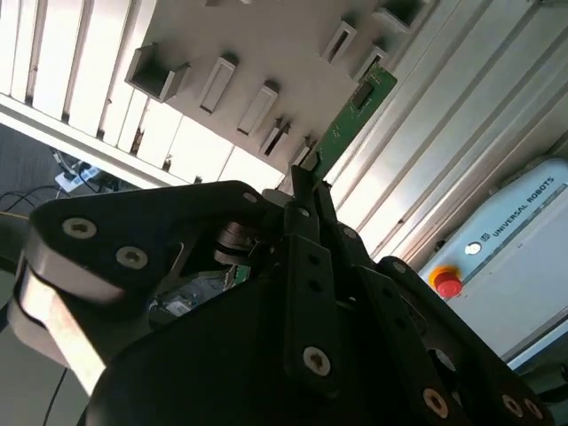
### Tell me how far into the scene the spot at pixel (564, 106) sits, measured from the camera.
(A) 601 millimetres
(B) 345 millimetres
(B) 345 millimetres

### The spot at pixel (234, 387) is how far from the camera?
(A) 101 millimetres
(B) 38 millimetres
(C) 62 millimetres
(C) 62 millimetres

### Estimate the camera's range to the spot at pixel (317, 217).
(A) 64 millimetres
(B) 127 millimetres
(B) 127 millimetres

### depth check: the spot at pixel (406, 38) vs the spot at pixel (269, 311), which is farther
(A) the spot at pixel (406, 38)
(B) the spot at pixel (269, 311)
(A) the spot at pixel (406, 38)

### How far does the spot at pixel (158, 251) lie from the point of view of this shot?
(A) 53 millimetres
(B) 80 millimetres
(B) 80 millimetres

### please estimate depth for the spot at pixel (122, 263)
(A) 73 millimetres
(B) 116 millimetres
(A) 73 millimetres

### Please give distance of the spot at pixel (564, 106) from the spot at pixel (158, 251).
(A) 422 millimetres
(B) 846 millimetres
(A) 422 millimetres

